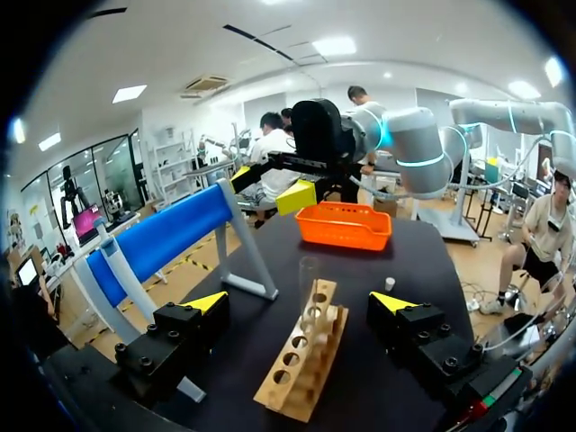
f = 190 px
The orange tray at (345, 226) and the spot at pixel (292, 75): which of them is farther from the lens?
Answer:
the spot at pixel (292, 75)
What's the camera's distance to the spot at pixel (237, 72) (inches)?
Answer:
about 108.9 in
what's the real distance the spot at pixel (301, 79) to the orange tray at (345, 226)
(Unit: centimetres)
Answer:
about 458.9 cm
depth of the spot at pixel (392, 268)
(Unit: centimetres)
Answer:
about 45.8 cm
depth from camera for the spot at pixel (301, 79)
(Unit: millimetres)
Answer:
about 3566 mm
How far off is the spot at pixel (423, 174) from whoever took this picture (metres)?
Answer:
about 0.275 m
